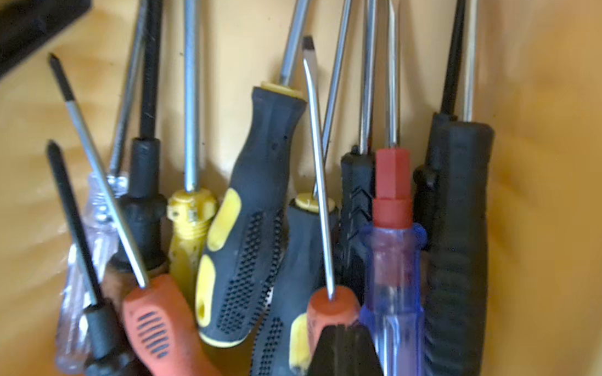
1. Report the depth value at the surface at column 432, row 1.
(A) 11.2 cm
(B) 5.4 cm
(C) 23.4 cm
(A)
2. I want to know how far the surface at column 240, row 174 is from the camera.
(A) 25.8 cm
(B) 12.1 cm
(B)
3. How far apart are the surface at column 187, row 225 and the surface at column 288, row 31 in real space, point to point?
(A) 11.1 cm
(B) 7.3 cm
(B)
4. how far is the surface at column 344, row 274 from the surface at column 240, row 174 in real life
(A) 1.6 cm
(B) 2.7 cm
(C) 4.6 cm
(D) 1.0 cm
(C)
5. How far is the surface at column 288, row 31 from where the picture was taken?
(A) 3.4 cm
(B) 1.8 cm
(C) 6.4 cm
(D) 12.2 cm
(D)
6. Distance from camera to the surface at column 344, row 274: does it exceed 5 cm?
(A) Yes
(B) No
(A)
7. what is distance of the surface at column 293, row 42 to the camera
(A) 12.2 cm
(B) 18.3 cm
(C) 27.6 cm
(A)
